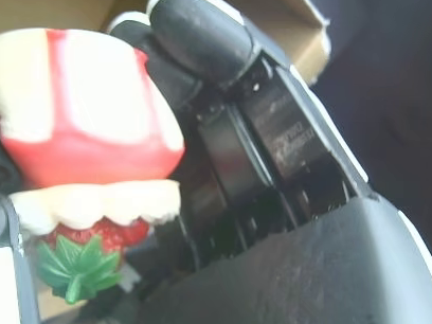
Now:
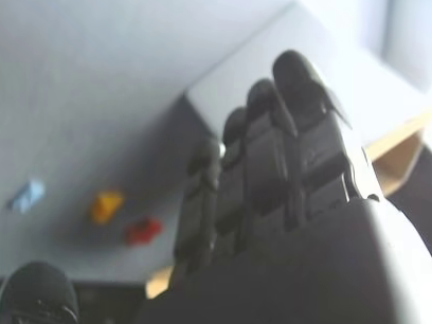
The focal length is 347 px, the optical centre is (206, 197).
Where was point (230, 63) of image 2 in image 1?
out of view
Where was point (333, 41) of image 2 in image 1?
out of view
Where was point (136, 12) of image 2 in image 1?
out of view
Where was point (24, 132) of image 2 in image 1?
out of view
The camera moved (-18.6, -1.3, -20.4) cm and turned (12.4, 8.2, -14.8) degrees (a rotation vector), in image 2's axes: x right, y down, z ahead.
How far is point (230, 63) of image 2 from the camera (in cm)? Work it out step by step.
Same point in image 1: out of view, so can't triangulate
Depth by eye ≈ 33.9 cm
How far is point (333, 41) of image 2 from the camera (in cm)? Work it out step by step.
Same point in image 1: out of view, so can't triangulate
Depth by eye ≈ 31.0 cm
